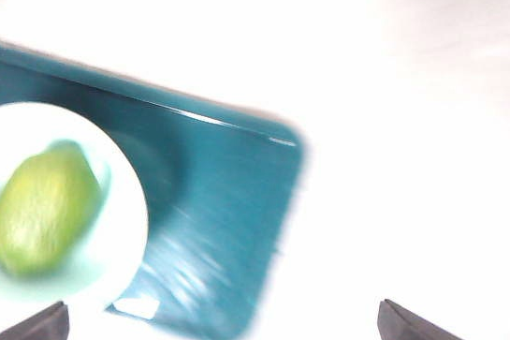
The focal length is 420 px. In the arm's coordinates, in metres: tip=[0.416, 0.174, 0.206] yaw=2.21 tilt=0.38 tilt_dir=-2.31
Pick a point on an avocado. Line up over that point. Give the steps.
Avocado: pixel (43, 212)
Spot straight below the gripper: (241, 256)
Gap right in the image ≈ -0.108 m
Gap up in the image ≈ 0.029 m
Image right, in the arm's axes = (cos(yaw), sin(yaw)) = (cos(2.21), sin(2.21)) = (-0.597, 0.803)
Image up, in the arm's axes = (-sin(yaw), cos(yaw)) = (-0.803, -0.597)
Move = gap right * image right + gap up * image up = -0.108 * (-0.597, 0.803) + 0.029 * (-0.803, -0.597) = (0.041, -0.104) m
New position = tip + move = (0.416, 0.174) + (0.041, -0.104) = (0.457, 0.070) m
Distance to move = sqrt(0.041^2 + (-0.104)^2) = 0.112 m
Lined up before moving (within 0.02 m)? 0.112 >= 0.02, so no
